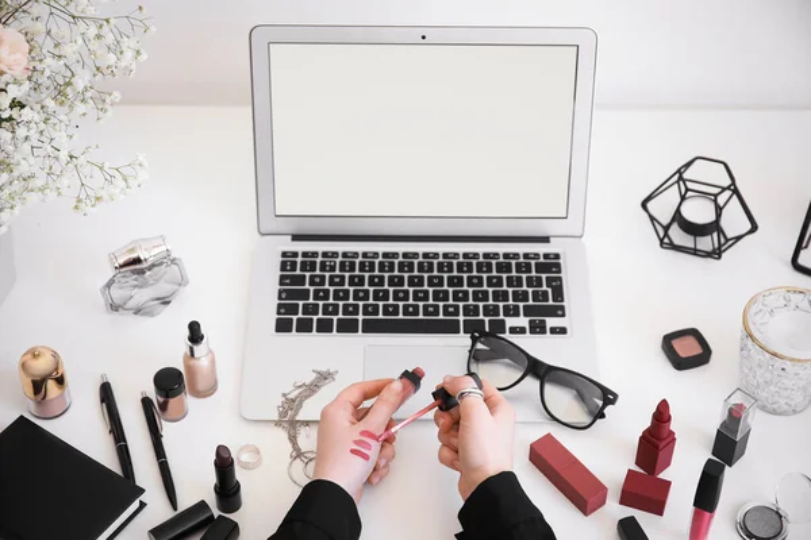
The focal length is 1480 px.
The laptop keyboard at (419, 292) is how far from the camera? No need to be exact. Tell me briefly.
I'd say 1.4m.
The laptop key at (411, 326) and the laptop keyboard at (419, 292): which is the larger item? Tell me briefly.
I'd go with the laptop keyboard.
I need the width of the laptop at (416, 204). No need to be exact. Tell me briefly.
About 0.4m across.
